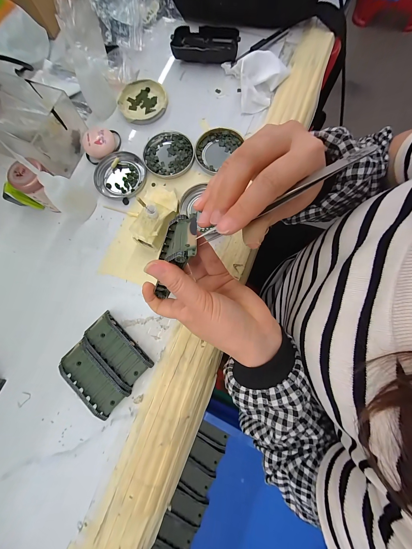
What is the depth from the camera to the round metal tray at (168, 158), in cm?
32.9
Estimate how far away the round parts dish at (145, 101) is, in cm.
35.1
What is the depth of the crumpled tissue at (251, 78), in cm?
33.1
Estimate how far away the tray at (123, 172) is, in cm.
32.7
